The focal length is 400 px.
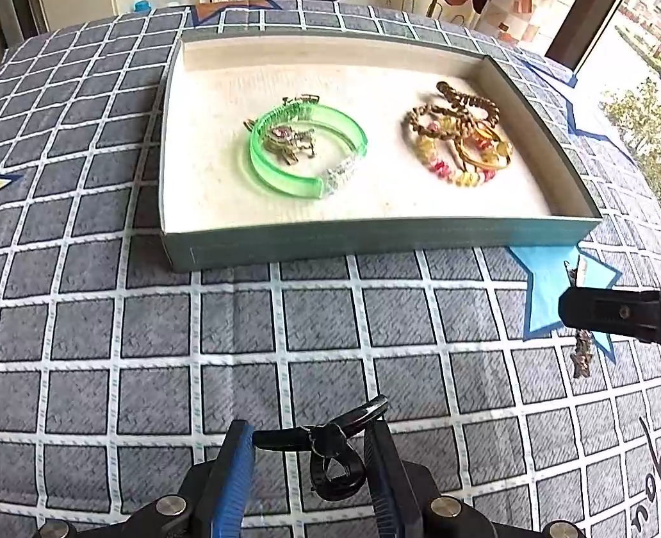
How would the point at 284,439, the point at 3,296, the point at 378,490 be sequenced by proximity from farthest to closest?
the point at 3,296 → the point at 284,439 → the point at 378,490

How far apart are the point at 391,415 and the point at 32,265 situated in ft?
0.738

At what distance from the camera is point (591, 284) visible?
0.253 m

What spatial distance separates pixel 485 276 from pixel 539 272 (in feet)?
0.159

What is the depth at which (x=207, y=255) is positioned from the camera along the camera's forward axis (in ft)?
0.635

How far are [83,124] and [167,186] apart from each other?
14.0cm

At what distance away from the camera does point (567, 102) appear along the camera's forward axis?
403 millimetres

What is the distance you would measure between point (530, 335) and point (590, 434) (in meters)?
0.077

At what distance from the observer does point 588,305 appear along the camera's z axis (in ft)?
0.461

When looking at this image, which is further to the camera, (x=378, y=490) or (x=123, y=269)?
(x=123, y=269)

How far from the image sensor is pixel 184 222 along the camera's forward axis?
217 millimetres

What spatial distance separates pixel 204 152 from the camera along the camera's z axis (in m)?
0.247

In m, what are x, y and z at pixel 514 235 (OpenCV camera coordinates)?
(0.118, -0.025, 0.237)

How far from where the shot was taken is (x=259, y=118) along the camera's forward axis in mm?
267

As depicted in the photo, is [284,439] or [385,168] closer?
[284,439]

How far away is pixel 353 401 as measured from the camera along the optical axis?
18.3 centimetres

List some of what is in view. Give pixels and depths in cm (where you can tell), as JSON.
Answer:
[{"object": "black hair clip", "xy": [335, 458], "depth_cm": 11.6}, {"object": "shallow jewelry tray", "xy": [369, 241], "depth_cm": 21.5}, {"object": "checked tablecloth", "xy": [81, 354], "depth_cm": 17.1}, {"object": "green bangle", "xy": [305, 158]}]

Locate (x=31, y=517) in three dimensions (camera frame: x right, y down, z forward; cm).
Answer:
(-14.6, 11.4, 12.2)
